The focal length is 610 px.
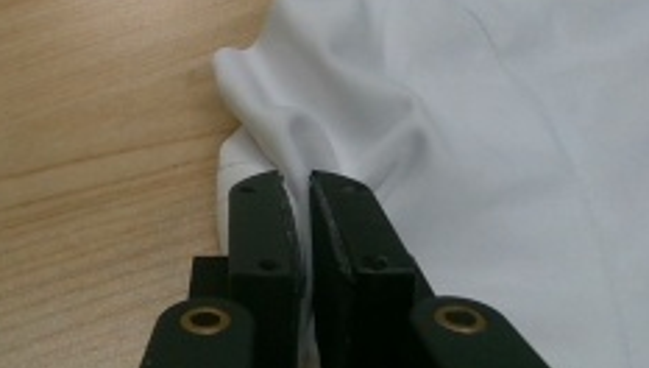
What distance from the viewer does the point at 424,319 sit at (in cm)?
7.2

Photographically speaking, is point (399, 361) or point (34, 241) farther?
point (34, 241)

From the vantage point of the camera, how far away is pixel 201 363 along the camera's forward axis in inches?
2.41

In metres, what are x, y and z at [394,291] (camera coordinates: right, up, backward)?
(0.008, -0.013, -0.075)

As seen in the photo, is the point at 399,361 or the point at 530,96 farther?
the point at 530,96

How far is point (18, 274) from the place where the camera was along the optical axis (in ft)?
0.340

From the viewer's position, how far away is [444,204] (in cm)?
10.6

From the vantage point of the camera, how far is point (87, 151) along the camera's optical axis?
119 mm

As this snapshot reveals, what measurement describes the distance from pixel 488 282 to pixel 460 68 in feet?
0.170

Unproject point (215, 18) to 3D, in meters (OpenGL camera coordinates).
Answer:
(-0.026, 0.040, -0.144)

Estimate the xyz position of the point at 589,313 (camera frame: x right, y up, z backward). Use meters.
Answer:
(0.041, -0.020, -0.100)

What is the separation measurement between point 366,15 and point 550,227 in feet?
0.201

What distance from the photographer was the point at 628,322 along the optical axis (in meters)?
0.100

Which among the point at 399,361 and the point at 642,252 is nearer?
the point at 399,361

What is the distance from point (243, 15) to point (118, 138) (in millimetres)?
45

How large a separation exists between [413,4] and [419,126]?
46 millimetres

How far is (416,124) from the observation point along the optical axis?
11.2 centimetres

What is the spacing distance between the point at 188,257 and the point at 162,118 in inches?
1.31

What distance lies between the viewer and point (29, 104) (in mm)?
123

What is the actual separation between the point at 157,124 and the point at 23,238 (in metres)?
0.036

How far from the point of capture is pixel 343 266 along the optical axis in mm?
78

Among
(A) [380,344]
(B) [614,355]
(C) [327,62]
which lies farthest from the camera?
(C) [327,62]

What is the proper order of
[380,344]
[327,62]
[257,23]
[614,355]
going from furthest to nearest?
[257,23] → [327,62] → [614,355] → [380,344]
